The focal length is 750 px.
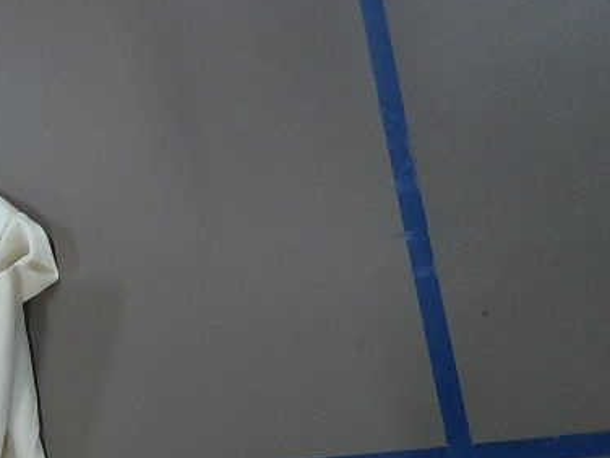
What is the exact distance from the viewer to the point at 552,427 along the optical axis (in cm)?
30.7

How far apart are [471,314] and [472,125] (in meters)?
0.078

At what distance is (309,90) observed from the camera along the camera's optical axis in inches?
13.58

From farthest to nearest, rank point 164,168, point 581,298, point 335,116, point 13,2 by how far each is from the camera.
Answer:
1. point 13,2
2. point 164,168
3. point 335,116
4. point 581,298

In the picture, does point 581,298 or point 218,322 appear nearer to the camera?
point 581,298

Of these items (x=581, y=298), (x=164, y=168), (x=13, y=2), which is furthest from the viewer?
(x=13, y=2)

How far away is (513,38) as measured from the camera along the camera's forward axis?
31.7 centimetres

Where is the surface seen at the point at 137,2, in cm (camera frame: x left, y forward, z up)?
(8.5, 37.6, 11.5)

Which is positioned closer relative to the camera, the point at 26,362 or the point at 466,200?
the point at 466,200

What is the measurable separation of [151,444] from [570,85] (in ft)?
0.817

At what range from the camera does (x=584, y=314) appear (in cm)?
30.5

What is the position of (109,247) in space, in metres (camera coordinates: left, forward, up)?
(0.100, 0.377, -0.010)

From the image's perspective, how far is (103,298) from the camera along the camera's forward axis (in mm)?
378

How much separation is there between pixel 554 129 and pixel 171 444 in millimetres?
225

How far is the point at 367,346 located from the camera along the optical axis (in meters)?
0.333

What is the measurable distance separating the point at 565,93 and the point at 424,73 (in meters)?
0.056

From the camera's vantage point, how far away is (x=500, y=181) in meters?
0.317

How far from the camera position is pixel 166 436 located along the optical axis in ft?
1.192

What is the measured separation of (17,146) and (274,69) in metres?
0.154

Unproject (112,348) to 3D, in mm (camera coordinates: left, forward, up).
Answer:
(98, 374, -61)

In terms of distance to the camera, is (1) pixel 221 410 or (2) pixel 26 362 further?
(2) pixel 26 362

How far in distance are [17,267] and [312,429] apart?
6.68 inches

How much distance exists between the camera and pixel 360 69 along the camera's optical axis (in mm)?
337
